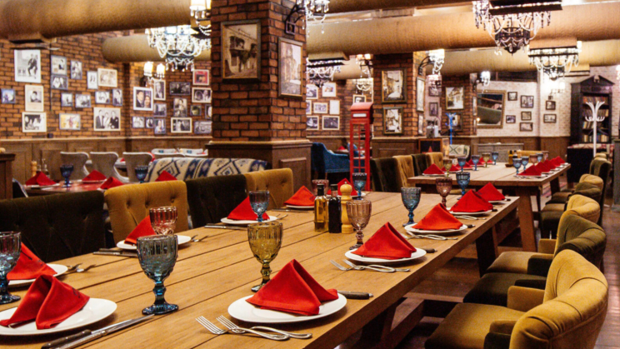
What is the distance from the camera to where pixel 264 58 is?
537cm

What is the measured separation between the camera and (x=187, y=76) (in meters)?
13.8

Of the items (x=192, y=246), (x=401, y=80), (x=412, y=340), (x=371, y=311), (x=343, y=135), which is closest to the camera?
(x=371, y=311)

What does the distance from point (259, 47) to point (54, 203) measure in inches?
132

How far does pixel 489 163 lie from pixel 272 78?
3.86 m

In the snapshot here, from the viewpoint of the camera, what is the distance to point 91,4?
25.6ft

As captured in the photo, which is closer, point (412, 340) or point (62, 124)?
point (412, 340)

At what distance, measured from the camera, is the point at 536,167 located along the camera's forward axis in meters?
5.90

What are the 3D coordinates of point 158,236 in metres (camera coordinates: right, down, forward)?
(-0.34, 0.14, 1.37)

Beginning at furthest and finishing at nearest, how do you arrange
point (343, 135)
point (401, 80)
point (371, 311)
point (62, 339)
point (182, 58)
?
point (343, 135), point (401, 80), point (182, 58), point (371, 311), point (62, 339)

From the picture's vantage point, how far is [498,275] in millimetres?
2878

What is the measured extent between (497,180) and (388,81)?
5.74m

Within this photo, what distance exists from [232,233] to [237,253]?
0.43m

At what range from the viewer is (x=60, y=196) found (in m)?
2.33

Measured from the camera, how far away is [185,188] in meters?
3.08

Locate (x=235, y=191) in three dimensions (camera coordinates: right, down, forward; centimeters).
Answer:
(-42, 10, 344)

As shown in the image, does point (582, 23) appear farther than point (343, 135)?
No

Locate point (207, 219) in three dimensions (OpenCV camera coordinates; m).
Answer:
(-0.54, 0.23, 3.21)

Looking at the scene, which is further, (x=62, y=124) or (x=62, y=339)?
(x=62, y=124)

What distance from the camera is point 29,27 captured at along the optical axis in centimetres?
827

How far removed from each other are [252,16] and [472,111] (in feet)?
33.7

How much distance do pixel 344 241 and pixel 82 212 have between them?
1046mm

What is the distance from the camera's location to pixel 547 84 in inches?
661
